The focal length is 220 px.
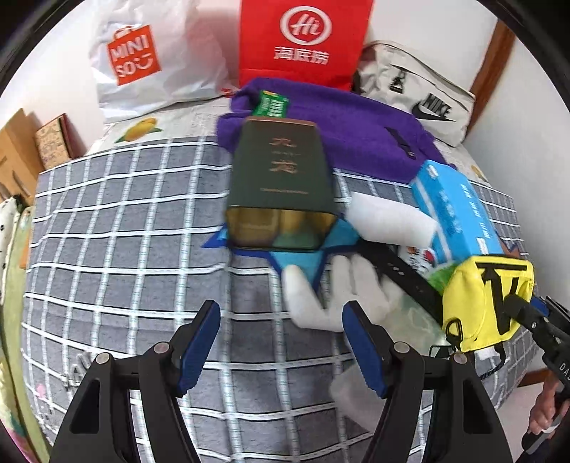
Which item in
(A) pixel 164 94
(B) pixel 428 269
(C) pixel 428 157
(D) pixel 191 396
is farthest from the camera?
(C) pixel 428 157

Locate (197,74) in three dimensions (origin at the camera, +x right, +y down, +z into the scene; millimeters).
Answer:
(-137, -283, 254)

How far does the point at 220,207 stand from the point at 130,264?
4.09 inches

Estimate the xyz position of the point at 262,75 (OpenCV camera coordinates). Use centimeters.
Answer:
(-3.6, -32.6, 31.9)

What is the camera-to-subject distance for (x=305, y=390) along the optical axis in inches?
5.44

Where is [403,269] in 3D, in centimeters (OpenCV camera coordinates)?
(10.5, 1.9, 16.6)

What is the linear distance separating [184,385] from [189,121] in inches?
13.69

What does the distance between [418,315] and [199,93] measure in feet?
1.42

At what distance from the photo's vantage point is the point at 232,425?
0.12 meters

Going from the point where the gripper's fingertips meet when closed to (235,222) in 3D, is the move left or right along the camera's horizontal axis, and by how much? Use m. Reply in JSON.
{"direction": "left", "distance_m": 0.033}

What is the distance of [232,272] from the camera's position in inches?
6.97

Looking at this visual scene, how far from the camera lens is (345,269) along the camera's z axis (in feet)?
0.55

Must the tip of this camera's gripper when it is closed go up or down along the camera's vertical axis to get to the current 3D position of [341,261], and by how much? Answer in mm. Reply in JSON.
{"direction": "up", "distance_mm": 23}

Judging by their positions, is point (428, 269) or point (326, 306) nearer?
point (326, 306)

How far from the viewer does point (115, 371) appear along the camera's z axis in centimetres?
5.6

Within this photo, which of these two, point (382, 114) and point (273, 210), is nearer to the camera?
point (273, 210)

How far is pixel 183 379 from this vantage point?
0.06 m

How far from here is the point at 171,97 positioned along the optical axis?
10.51 inches

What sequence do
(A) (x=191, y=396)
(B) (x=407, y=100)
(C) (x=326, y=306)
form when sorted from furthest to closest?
(B) (x=407, y=100) → (C) (x=326, y=306) → (A) (x=191, y=396)

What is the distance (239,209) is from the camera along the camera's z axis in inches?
5.53

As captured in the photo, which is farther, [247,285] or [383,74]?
[383,74]

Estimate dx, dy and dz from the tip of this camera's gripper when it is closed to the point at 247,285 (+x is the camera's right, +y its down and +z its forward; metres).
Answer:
(-0.027, -0.004, 0.044)

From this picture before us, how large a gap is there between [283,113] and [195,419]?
1.283 feet

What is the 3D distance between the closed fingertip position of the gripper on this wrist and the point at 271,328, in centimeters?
3.9

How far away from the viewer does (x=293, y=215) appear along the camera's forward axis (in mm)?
147

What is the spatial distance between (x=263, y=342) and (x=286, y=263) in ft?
0.23

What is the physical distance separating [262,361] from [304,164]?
0.501 ft
